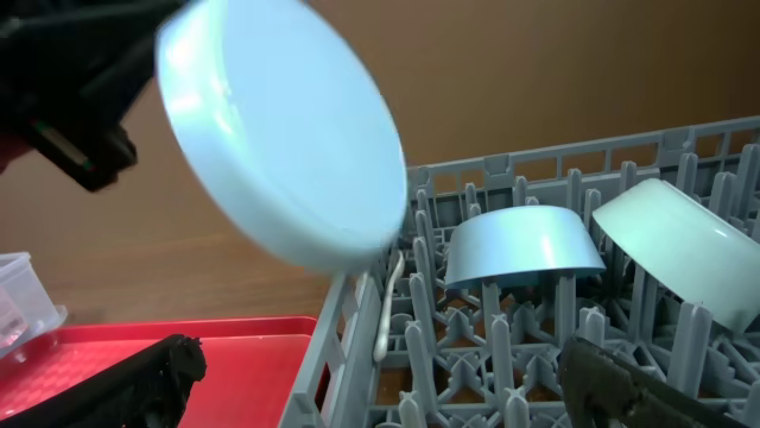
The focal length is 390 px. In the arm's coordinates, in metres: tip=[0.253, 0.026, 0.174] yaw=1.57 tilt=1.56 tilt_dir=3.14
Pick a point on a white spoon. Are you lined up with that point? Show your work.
White spoon: at (390, 302)
Where the gripper would land if it went straight down: below the image
Gap right in the image ≈ -0.019 m
Gap up in the image ≈ 0.215 m
Image right, in the arm's axes = (cos(yaw), sin(yaw)) = (cos(1.57), sin(1.57)) = (0.001, 1.000)
Image up, in the arm's axes = (-sin(yaw), cos(yaw)) = (-1.000, 0.001)
Move = gap right × image right + gap up × image up = -0.019 × (0.001, 1.000) + 0.215 × (-1.000, 0.001) = (-0.215, -0.019) m
Target = tip + move = (0.253, 0.026) + (-0.215, -0.019) = (0.038, 0.007) m
Distance to move = √((-0.215)² + (-0.019)²) = 0.216 m
Lined up (within 0.02 m)? 0.216 ≥ 0.02, so no
